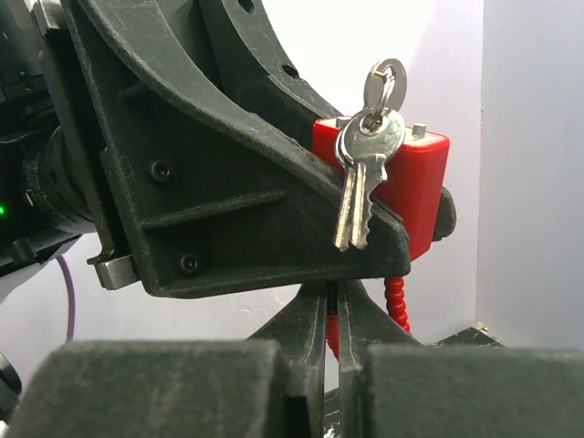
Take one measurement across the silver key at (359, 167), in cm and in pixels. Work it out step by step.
True size ≈ 2.8 cm
Edges: (334, 240), (376, 120)
Apparent size = √((376 − 334)² + (240 − 120)²) = 127 px
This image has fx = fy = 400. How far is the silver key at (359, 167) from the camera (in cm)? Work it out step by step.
Depth = focal length × true size ÷ apparent size = 400 × 2.8 ÷ 127 = 8.8 cm
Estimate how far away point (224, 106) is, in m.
0.103
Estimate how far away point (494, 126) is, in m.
0.813
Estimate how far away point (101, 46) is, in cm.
10.9
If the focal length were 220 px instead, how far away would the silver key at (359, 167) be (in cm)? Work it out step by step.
Depth = focal length × true size ÷ apparent size = 220 × 2.8 ÷ 127 = 4.9 cm
